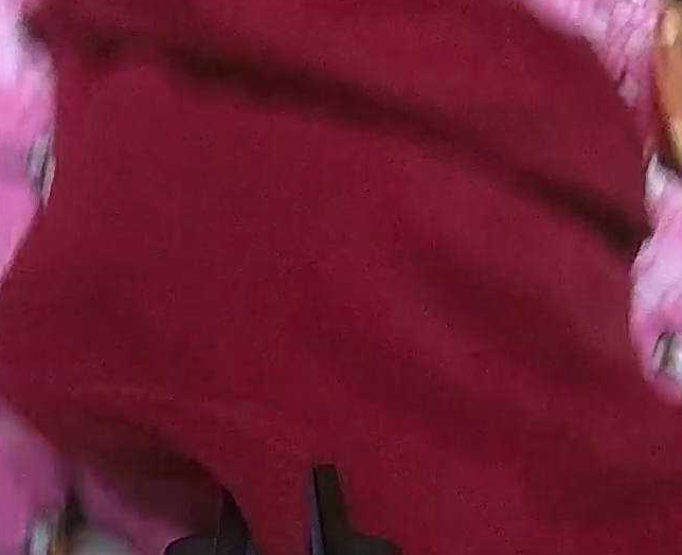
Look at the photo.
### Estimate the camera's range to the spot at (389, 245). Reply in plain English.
Relative to the camera, the spot at (389, 245) sits at a depth of 25.2 centimetres.

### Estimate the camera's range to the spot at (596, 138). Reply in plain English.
Relative to the camera, the spot at (596, 138) sits at a depth of 39.5 centimetres.

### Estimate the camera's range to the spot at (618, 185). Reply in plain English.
Relative to the camera, the spot at (618, 185) sits at a depth of 39.1 centimetres.

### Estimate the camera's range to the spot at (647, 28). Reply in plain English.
Relative to the camera, the spot at (647, 28) sits at a depth of 62.2 centimetres.

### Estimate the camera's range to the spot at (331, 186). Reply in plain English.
Relative to the camera, the spot at (331, 186) sits at a depth of 25.2 centimetres.

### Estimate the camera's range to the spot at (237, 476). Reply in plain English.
Relative to the camera, the spot at (237, 476) sits at a depth of 10.5 centimetres.

